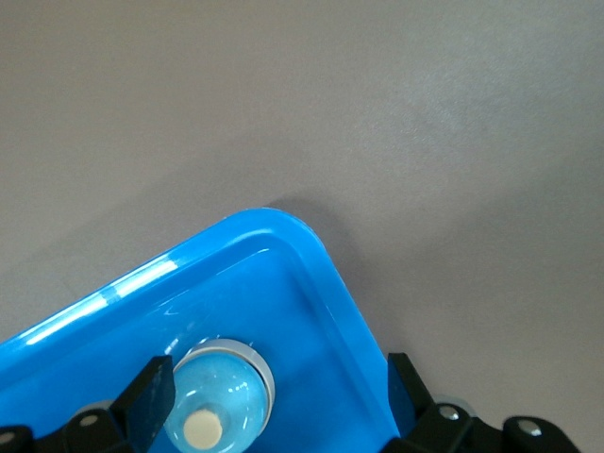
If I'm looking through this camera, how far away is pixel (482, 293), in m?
0.219m
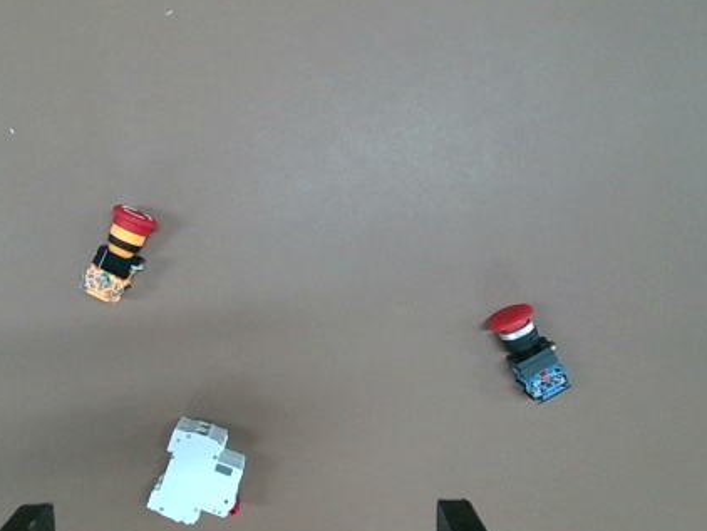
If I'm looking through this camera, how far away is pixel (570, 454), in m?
0.588m
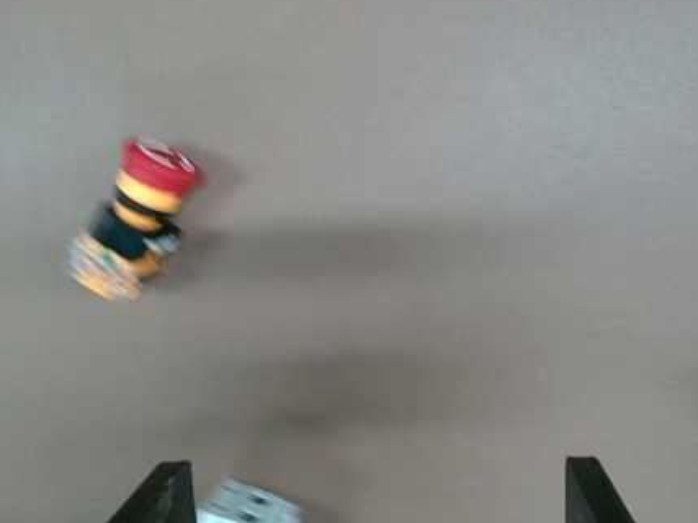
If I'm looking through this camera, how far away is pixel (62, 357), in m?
0.373m
